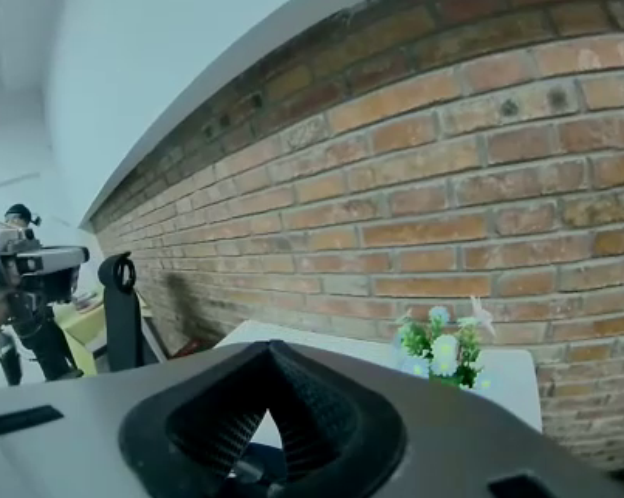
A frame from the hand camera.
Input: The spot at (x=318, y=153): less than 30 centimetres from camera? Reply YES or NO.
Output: NO.
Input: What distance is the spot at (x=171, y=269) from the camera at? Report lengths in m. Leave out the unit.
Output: 1.009
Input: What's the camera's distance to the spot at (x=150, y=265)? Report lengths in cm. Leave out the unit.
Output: 113.5
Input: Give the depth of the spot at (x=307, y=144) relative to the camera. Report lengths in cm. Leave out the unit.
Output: 45.4
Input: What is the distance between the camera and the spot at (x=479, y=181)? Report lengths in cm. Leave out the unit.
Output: 34.2
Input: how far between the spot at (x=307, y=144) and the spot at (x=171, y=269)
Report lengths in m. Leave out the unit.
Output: 0.934
